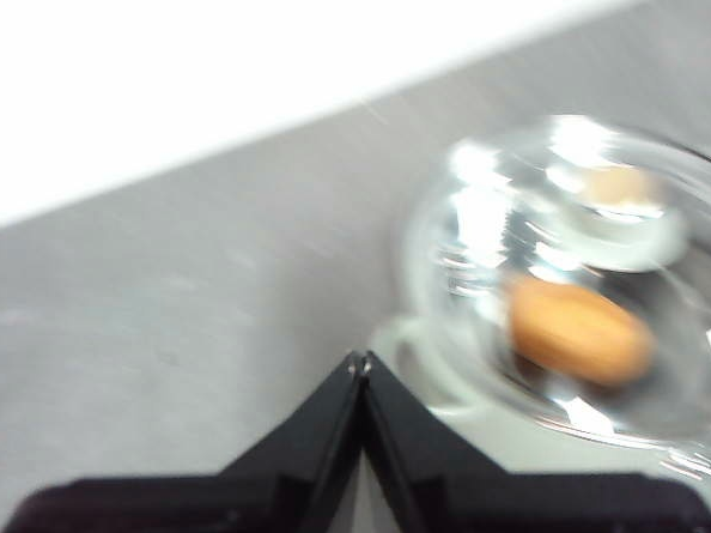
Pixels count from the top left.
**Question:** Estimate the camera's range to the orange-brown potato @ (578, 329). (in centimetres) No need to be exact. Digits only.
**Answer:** 35

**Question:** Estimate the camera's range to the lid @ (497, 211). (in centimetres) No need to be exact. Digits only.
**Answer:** 40

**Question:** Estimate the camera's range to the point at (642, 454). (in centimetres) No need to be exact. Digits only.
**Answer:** 27

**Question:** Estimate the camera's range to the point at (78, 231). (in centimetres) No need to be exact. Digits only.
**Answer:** 64

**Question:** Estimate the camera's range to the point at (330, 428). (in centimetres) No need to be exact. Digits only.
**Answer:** 9

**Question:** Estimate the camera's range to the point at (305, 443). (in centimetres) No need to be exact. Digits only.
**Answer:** 9

